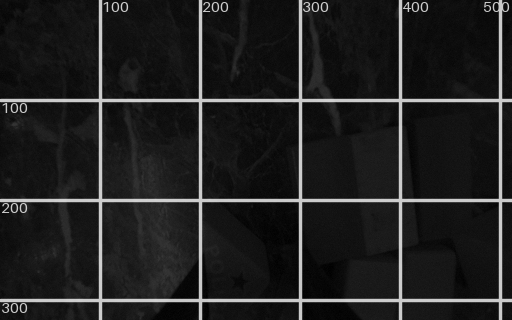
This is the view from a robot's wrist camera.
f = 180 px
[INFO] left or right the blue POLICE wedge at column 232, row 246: left
